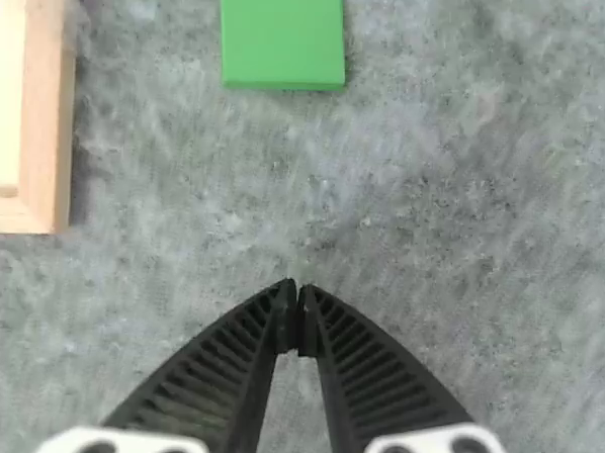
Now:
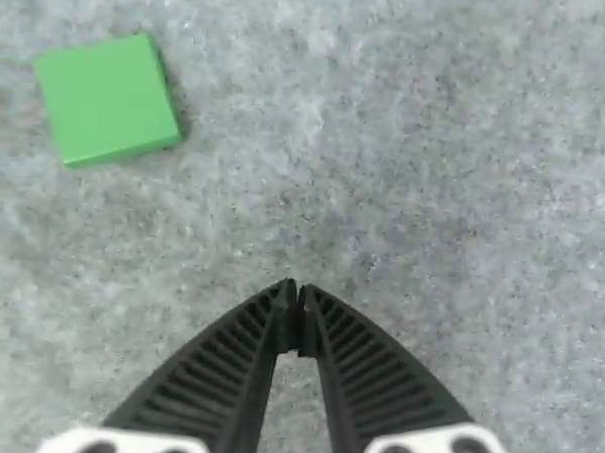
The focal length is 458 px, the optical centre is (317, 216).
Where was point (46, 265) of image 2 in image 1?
[173, 179]
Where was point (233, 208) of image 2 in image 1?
[370, 174]
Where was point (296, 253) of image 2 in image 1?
[421, 237]
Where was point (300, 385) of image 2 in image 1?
hidden
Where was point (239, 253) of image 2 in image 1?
[367, 221]
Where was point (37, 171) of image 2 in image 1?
[186, 80]
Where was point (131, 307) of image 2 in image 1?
[247, 246]
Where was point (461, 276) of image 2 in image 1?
[575, 306]
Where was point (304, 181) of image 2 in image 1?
[448, 166]
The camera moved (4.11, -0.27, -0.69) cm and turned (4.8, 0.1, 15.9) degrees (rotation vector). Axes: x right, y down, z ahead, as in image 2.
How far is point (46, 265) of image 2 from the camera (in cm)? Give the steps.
In image 1: (173, 179)
Lens distortion: small
Corrected for the turn = (173, 179) rotated by (-4.8, -0.1, -15.9) degrees = (173, 258)
Parallax in x = 173 - 46 = 127 px
Pixels from centre = 173 - 317 = -144 px
Depth = (focal length × move right - pixels from centre × move ahead) / parallax = (458 × 4.11 - (-144) × (-0.69)) / 127 = (1882.38 - 99.36) / 127 = 1783.02 / 127 = 14.0 cm
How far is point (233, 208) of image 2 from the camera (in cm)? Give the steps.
In image 1: (370, 174)
Lens distortion: small
Corrected for the turn = (370, 174) rotated by (-4.8, -0.1, -15.9) degrees = (361, 199)
Parallax in x = 361 - 233 = 128 px
Pixels from centre = 361 - 317 = 44 px
Depth = (focal length × move right - pixels from centre × move ahead) / parallax = (458 × 4.11 - 44 × (-0.69)) / 128 = (1882.38 - (-30.36)) / 128 = 1912.74 / 128 = 14.9 cm
